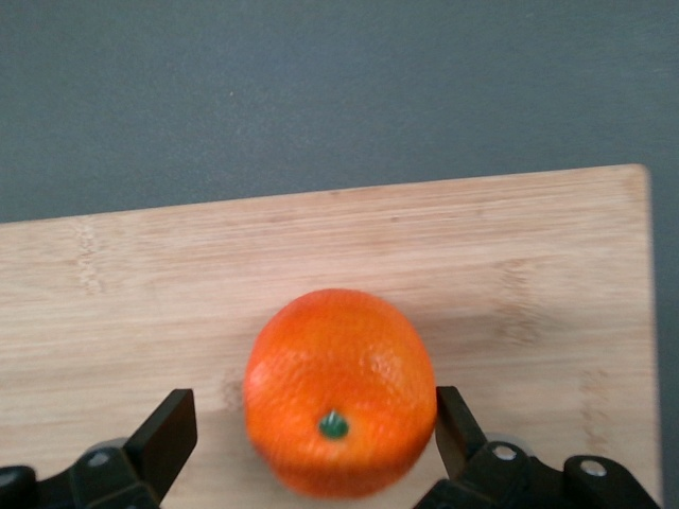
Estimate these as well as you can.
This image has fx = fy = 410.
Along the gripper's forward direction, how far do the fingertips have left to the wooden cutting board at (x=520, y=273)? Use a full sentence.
The along-axis distance from the fingertips to the wooden cutting board at (x=520, y=273) works out to 0.9 cm.
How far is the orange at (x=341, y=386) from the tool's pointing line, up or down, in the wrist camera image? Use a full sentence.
For the arm to point straight at the orange at (x=341, y=386), its up/down shift in the gripper's own frame is 2.9 cm up.
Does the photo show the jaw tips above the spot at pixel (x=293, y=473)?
Yes.
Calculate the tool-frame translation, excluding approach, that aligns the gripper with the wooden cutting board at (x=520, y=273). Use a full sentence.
To center the wooden cutting board at (x=520, y=273) on the tool axis, the gripper moves 8.3 cm right and 5.6 cm up.
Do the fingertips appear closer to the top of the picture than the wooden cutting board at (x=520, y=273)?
No.
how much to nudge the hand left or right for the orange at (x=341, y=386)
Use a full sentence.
The sideways correction needed to align the end effector with the orange at (x=341, y=386) is 1.0 cm right.
